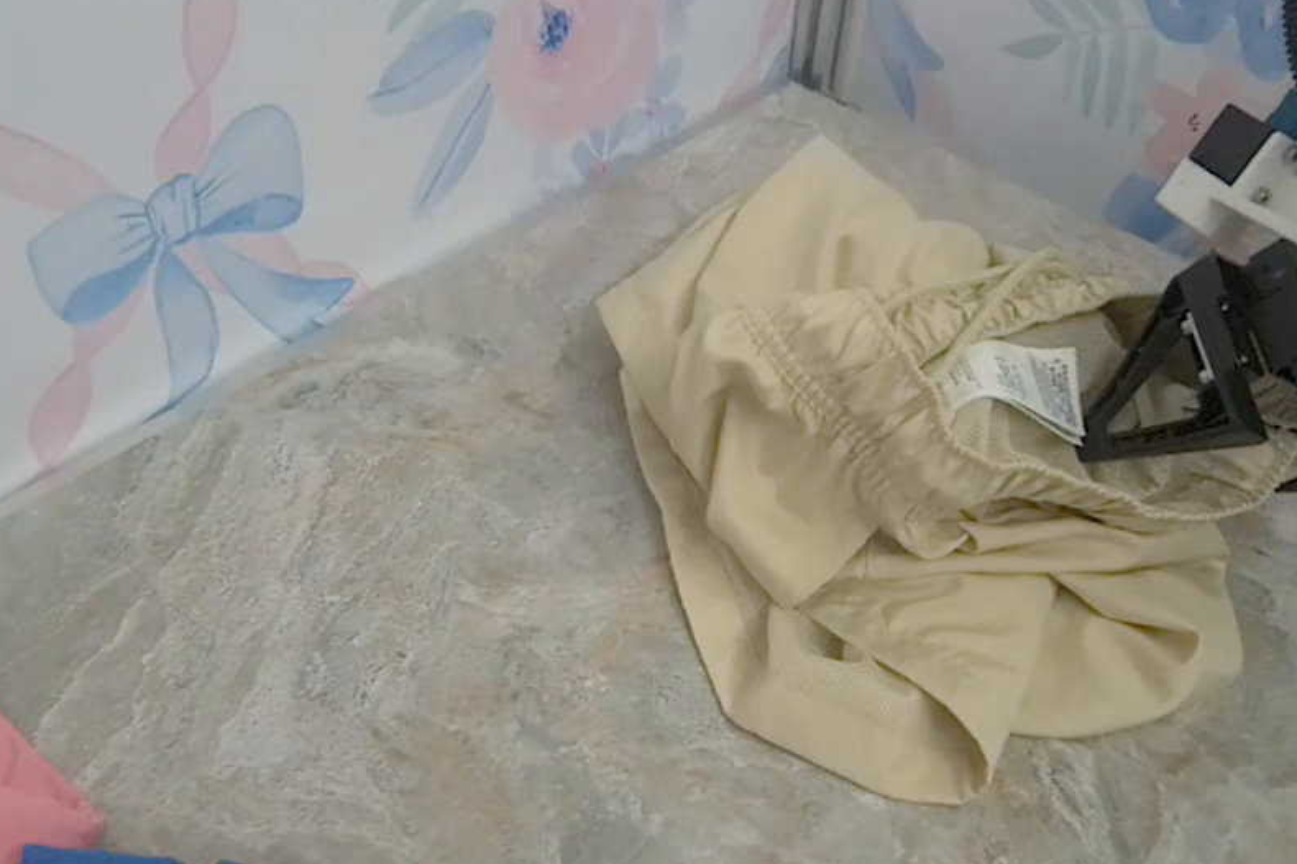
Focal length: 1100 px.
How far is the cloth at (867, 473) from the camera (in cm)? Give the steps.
Actual span ≈ 29.2 cm
Edges: (622, 365), (1237, 636)
Apparent span = √((1237 - 622)² + (636 - 365)²) = 672 px
Depth = focal length · actual span / apparent span = 1100 · 29.2 / 672 = 47.8 cm
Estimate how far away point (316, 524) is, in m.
0.496
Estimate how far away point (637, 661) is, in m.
0.452
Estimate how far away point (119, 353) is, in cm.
53.9
